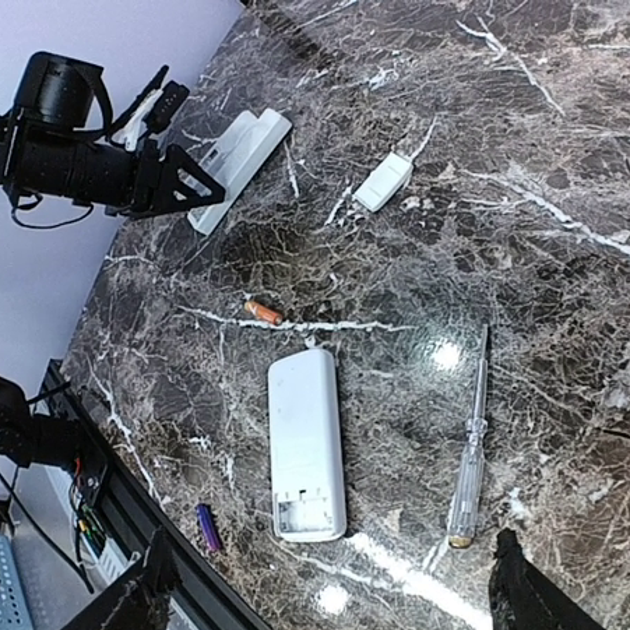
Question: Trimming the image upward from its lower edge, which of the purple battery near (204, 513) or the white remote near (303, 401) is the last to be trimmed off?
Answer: The white remote

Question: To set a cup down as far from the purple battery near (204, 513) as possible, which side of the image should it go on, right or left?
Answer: Right

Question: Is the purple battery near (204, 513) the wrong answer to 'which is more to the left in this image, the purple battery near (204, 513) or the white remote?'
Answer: No

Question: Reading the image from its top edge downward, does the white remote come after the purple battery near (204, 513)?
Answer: No

